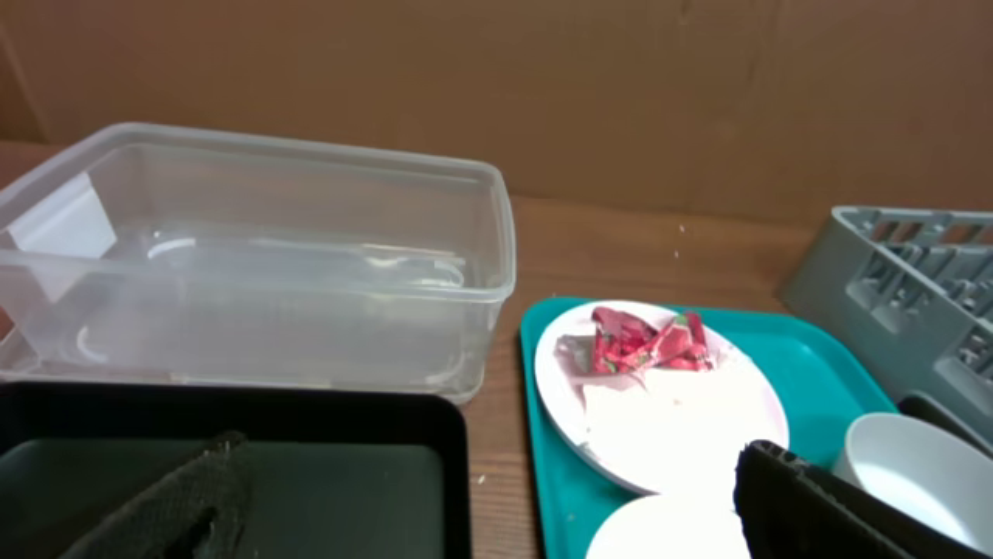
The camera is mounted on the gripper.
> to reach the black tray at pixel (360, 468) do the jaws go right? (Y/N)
N
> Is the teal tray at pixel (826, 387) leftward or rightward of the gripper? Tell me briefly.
It's right for the teal tray at pixel (826, 387).
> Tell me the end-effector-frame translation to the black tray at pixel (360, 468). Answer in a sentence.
Shift 3.3 inches to the left, 6.5 inches down and 6.0 inches forward.
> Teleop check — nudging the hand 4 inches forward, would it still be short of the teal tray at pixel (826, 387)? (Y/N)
Y
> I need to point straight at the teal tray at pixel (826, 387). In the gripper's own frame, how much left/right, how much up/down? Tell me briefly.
Go 11.1 inches to the right and 7.9 inches down.
